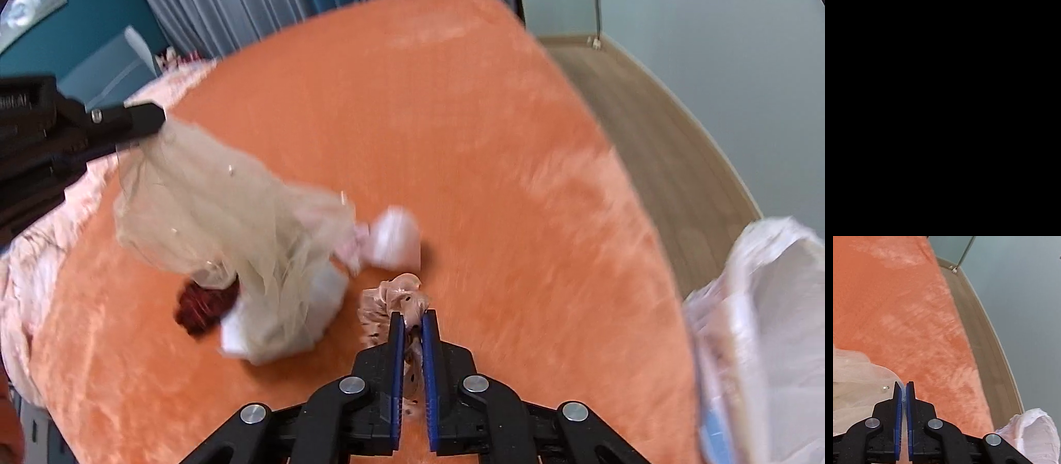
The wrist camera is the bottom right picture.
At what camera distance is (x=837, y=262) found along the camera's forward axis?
1.432ft

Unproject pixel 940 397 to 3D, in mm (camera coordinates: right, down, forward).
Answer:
(-11, 94, 368)

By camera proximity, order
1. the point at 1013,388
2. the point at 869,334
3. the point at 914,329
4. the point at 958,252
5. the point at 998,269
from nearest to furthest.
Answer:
the point at 869,334 < the point at 914,329 < the point at 1013,388 < the point at 998,269 < the point at 958,252

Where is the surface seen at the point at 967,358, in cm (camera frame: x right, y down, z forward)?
(5.4, 2.2, 48.7)

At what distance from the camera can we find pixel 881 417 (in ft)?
0.291

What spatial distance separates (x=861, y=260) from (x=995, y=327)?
125.0cm

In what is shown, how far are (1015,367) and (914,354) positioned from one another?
1101 mm

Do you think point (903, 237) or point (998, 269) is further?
point (998, 269)

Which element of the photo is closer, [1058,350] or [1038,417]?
[1038,417]

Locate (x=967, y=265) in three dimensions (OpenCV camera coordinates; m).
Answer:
(0.261, -0.936, 1.943)

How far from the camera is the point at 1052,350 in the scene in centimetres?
108.5

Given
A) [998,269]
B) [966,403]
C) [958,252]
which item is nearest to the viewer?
[966,403]

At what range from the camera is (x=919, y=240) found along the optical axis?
2.757 feet

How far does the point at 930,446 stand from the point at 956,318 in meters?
0.515

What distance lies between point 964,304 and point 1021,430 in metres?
1.452

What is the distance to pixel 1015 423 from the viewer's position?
16.01 inches

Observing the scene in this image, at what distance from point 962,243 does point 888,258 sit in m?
1.650

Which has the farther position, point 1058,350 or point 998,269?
point 998,269

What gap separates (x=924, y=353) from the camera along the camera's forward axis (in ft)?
1.354

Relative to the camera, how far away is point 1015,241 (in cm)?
135.5

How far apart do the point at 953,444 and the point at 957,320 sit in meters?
0.520

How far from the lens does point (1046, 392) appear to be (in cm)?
107.8

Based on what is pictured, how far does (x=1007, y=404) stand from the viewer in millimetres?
1241
